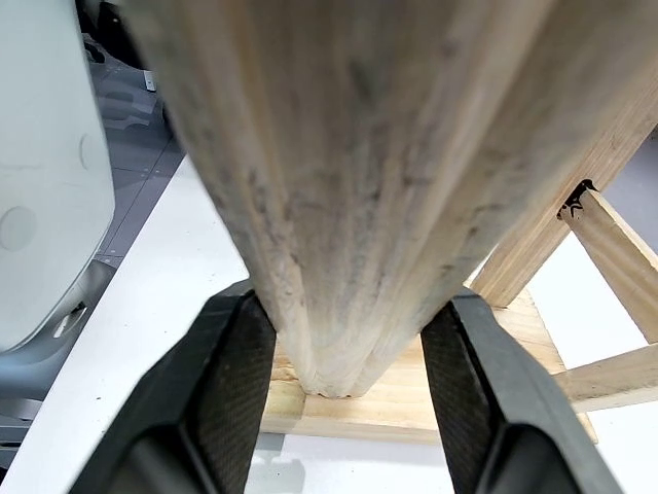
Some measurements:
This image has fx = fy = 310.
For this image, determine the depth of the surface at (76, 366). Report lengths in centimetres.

20.6cm

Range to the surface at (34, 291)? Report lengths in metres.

0.171m

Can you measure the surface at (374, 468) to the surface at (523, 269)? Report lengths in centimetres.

16.6cm

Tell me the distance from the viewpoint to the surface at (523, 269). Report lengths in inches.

8.7in

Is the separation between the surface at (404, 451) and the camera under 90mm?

no

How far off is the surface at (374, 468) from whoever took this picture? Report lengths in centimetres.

19.3cm

